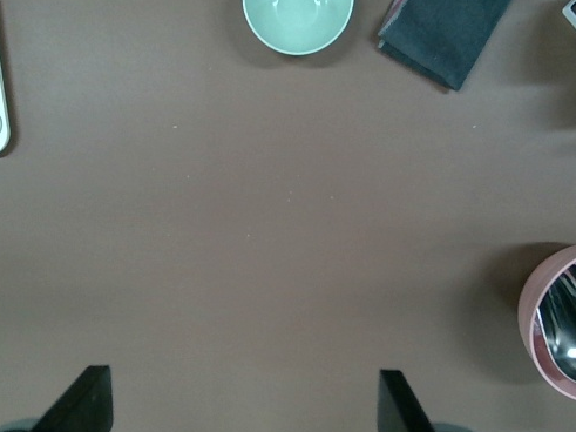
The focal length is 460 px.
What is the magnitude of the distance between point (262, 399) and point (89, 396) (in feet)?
1.79

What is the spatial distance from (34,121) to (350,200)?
41.0cm

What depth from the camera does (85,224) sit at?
1.921 ft

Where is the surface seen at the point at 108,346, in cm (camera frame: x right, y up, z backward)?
(-24.7, -18.0, -61.8)

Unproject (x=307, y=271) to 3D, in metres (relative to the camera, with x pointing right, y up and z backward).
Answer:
(0.026, -0.073, -0.601)

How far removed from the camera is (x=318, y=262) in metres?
0.60

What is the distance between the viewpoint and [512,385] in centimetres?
63.4

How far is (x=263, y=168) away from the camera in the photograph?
1.885 ft

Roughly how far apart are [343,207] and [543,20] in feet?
1.07

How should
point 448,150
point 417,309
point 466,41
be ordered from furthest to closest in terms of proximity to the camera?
point 417,309
point 448,150
point 466,41

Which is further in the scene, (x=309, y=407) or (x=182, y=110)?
(x=309, y=407)

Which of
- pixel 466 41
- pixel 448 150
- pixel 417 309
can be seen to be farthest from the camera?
pixel 417 309

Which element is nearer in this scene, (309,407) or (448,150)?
(448,150)

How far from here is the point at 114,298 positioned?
1.984ft

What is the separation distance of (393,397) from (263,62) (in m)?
0.49

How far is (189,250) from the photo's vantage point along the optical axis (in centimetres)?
59.4

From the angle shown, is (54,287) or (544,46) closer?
(544,46)

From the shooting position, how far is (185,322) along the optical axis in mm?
612

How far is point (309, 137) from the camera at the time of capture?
0.57 metres

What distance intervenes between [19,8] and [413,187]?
53.0 centimetres

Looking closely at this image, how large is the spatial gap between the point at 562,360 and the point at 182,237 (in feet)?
1.62

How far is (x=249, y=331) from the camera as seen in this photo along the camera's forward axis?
0.62 m

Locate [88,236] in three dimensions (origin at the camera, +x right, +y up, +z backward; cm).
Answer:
(-26.2, -2.7, -58.9)
